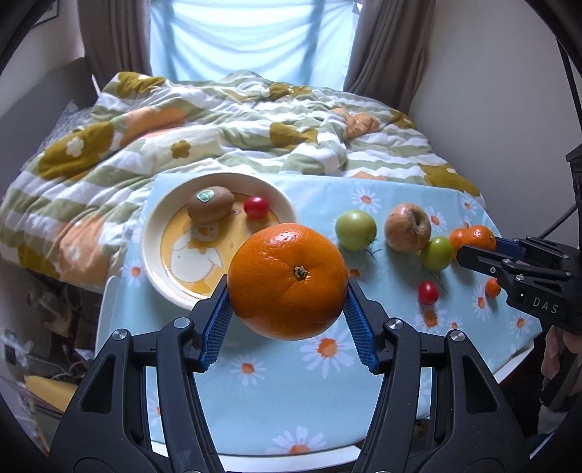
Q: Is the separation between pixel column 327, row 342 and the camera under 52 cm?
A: Yes.
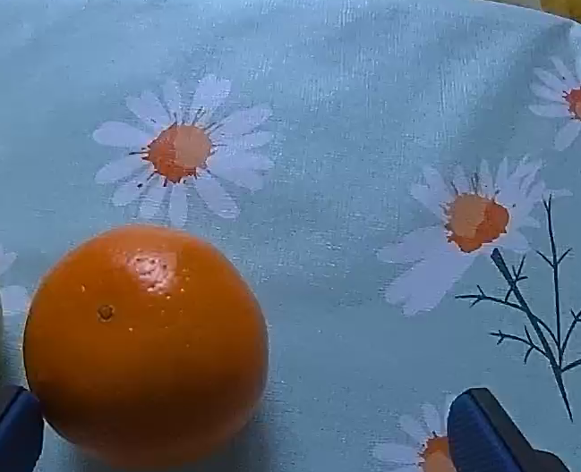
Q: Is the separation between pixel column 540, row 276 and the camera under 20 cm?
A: Yes.
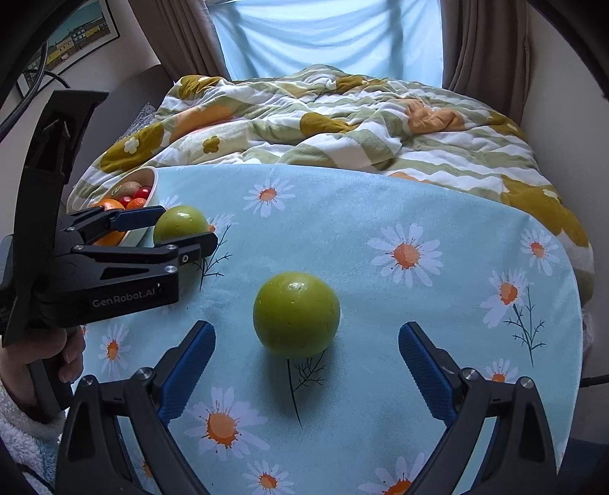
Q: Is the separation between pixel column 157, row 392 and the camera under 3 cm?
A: No.
